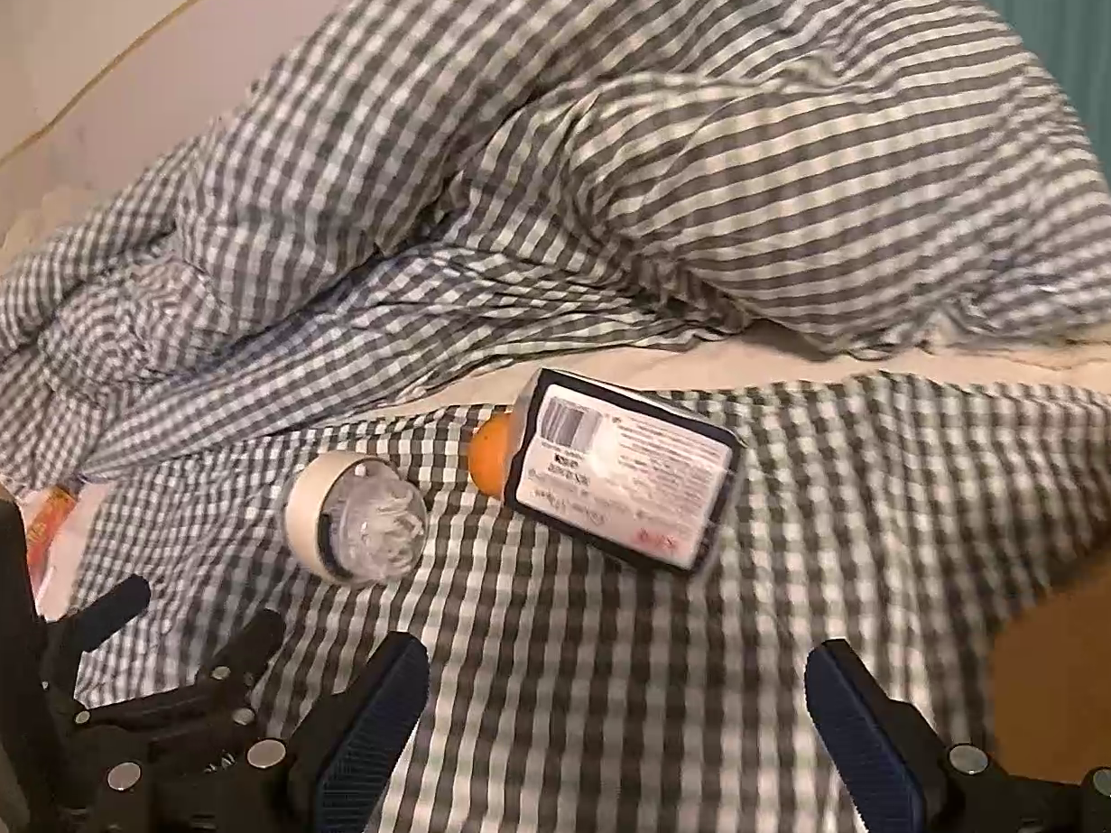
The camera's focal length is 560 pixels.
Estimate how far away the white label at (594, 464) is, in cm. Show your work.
Actual size ≈ 10.4 cm
Opposite edges: (527, 441), (713, 507)
Size in the image = √((713 − 527)² + (507 − 441)²) = 197 px
Depth = focal length × actual size / size in the image = 560 × 10.4 / 197 = 29.6 cm
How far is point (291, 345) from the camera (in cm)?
40.3
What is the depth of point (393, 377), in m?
0.43
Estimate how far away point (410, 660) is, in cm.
10.4
